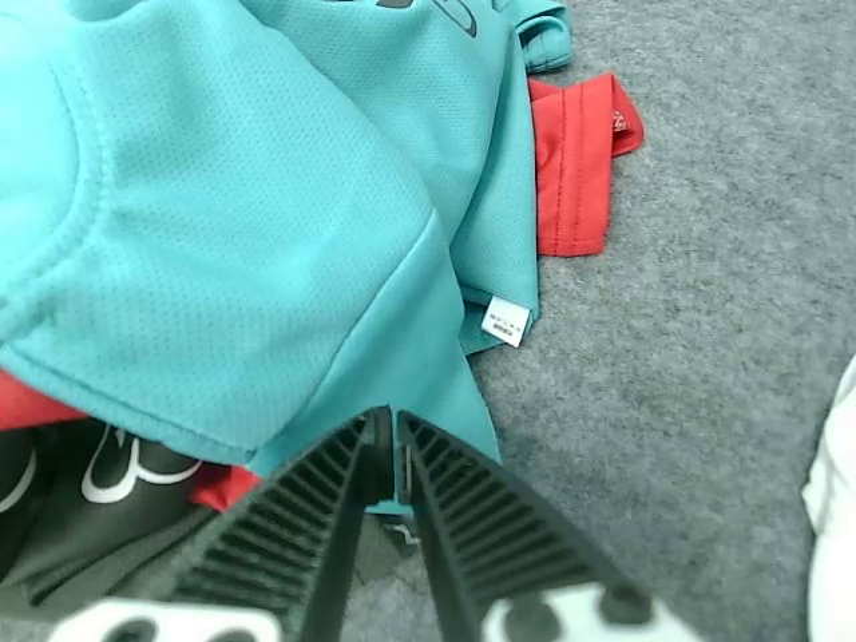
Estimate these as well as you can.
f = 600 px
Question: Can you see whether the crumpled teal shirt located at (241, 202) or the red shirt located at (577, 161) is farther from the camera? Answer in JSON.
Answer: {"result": "red shirt"}

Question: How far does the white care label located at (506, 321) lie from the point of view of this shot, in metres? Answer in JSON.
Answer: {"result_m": 0.193}

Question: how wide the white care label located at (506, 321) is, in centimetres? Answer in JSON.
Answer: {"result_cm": 1.3}

